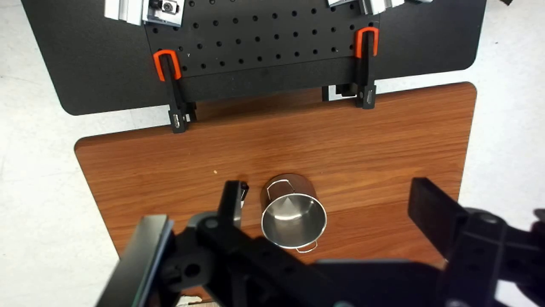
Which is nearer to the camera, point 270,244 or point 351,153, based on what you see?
point 270,244

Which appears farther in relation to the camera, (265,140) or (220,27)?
(265,140)

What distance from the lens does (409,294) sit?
84 mm

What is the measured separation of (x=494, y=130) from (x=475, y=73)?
0.30 meters

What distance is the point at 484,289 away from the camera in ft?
0.25

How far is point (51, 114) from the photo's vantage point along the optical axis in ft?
3.65

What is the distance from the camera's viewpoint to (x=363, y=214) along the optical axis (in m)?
0.53

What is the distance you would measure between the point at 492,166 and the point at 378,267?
1.67 meters

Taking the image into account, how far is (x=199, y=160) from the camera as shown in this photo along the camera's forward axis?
463 mm

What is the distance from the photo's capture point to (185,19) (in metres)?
0.40

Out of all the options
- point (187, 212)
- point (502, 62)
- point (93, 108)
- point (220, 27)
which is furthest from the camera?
point (502, 62)

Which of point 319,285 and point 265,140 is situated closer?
point 319,285

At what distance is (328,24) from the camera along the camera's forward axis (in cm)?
41.5

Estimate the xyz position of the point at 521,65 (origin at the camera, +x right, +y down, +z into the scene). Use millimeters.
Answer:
(990, -357, 1248)

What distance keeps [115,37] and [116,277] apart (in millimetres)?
395

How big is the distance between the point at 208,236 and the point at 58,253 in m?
1.62

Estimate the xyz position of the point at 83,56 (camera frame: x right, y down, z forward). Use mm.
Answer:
(-246, -127, 406)

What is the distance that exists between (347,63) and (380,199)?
0.764 ft

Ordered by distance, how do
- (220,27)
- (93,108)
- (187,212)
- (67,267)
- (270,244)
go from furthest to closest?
(67,267)
(187,212)
(93,108)
(220,27)
(270,244)

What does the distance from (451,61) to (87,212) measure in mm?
1386

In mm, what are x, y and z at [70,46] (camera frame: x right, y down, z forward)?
(-259, -138, 399)

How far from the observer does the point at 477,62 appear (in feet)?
4.03

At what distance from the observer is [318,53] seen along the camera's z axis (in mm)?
430
